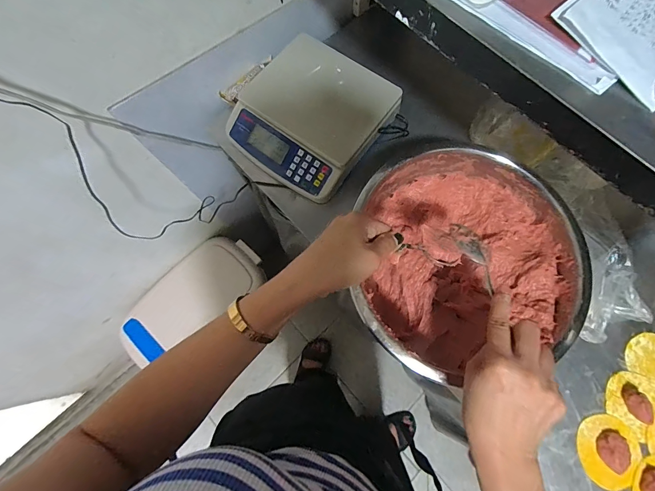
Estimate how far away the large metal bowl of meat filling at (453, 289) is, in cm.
45.2
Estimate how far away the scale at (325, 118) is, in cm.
54.5
